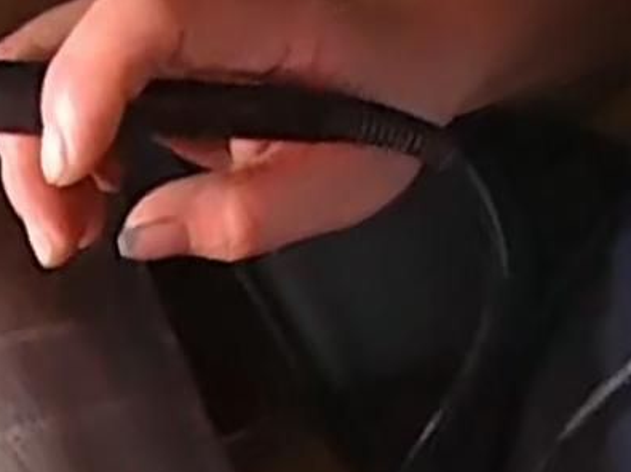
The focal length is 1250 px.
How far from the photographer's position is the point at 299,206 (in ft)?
1.005

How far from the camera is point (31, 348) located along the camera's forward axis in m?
0.327

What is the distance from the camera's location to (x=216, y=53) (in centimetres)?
28.0

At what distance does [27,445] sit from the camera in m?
0.312

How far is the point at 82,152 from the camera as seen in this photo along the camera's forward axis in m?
0.266

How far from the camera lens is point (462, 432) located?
584 millimetres

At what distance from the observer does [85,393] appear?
1.088 feet

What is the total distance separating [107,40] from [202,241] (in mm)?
58

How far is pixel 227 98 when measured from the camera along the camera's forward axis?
294mm

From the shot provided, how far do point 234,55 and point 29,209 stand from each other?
63 millimetres

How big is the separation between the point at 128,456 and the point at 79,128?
10.5 centimetres

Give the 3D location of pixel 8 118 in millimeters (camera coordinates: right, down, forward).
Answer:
(-68, -26, 275)

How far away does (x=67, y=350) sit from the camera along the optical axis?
1.101ft

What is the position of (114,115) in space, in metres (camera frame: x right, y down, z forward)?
(-0.043, -0.026, 0.267)

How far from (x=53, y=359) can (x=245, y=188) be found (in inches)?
3.02

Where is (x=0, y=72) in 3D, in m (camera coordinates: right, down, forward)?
(-0.070, -0.037, 0.276)
